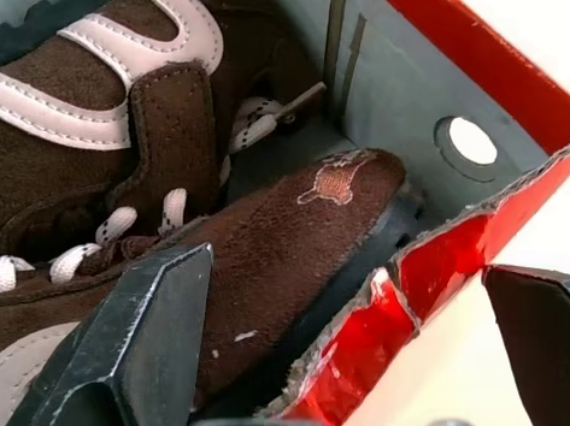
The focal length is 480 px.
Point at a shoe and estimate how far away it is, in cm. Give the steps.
Location: (130, 108)
Endpoints: (55, 36), (149, 231)
Size in the image = √((149 − 55)² + (231 − 36)²) = 216 px
True size ≈ 5.6 cm
Depth = focal length × true size / size in the image = 480 × 5.6 / 216 = 12.4 cm
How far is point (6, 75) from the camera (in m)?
0.118
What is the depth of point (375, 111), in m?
0.160
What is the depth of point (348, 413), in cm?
8.5
